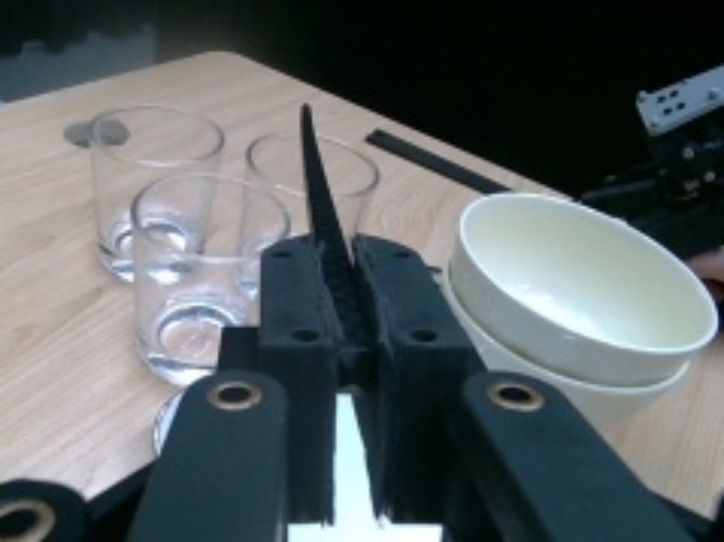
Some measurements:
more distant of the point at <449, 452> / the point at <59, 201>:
The point at <59, 201>.
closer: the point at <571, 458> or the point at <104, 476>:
The point at <571, 458>.
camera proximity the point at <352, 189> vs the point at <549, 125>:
The point at <352, 189>.
